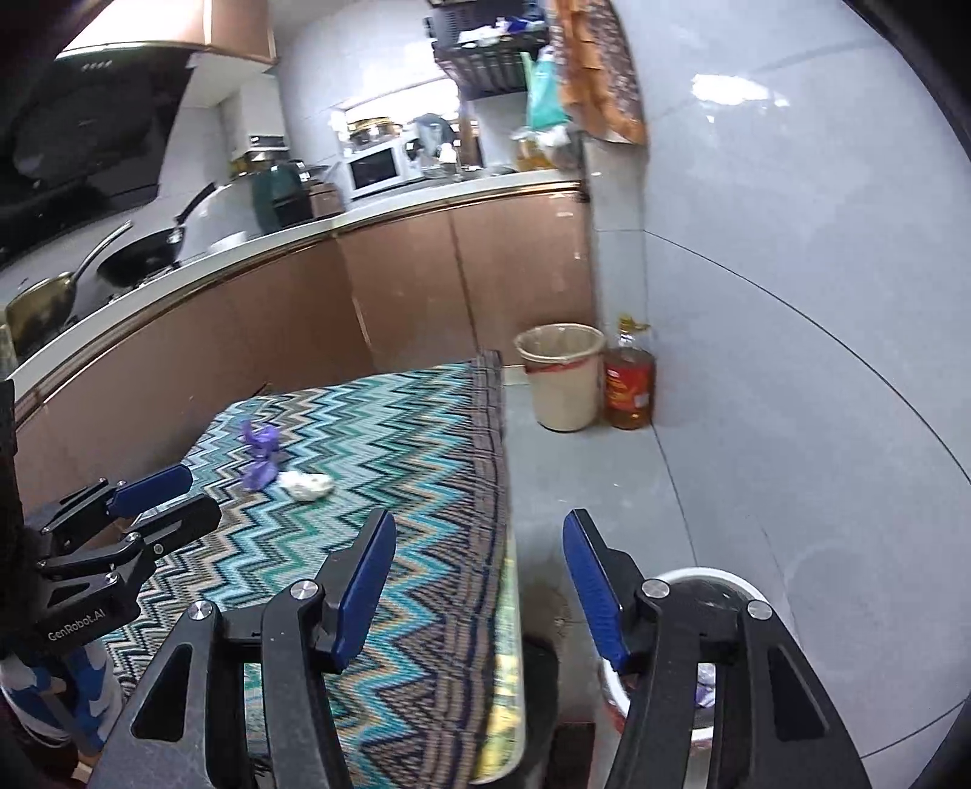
(1) What does the beige bin measure across?
1: 0.44 m 2: 0.24 m
Solution: 2
(2) Tell me: the tissue or the beige bin, which is nearer the camera?
1: the tissue 2: the beige bin
Solution: 1
(3) Estimate depth: the wrapper.
1: 0.23 m 2: 0.44 m 3: 0.12 m 4: 0.06 m
Solution: 2
(4) How far is the oil bottle from me, looking through this camera?
1: 2.22 m 2: 0.50 m 3: 1.06 m
Solution: 3
